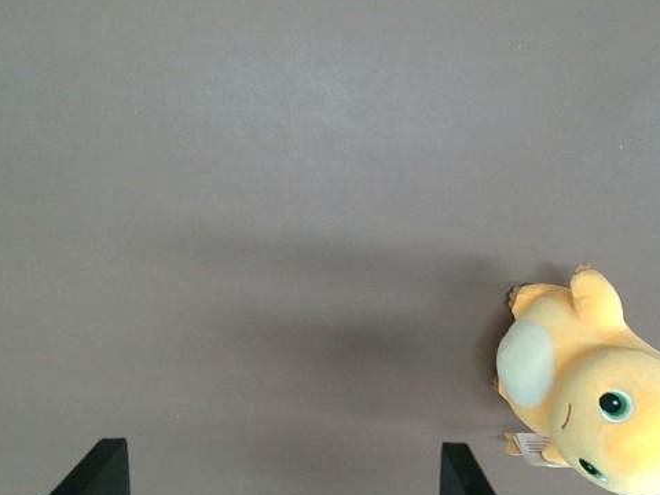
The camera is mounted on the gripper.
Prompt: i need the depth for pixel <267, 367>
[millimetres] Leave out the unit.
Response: 609

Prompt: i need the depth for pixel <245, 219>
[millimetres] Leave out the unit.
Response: 576

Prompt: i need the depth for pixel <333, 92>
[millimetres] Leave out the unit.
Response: 555

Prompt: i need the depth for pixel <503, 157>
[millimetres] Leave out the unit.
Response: 567

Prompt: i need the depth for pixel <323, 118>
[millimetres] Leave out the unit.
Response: 558

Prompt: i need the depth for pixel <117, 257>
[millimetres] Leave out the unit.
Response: 583

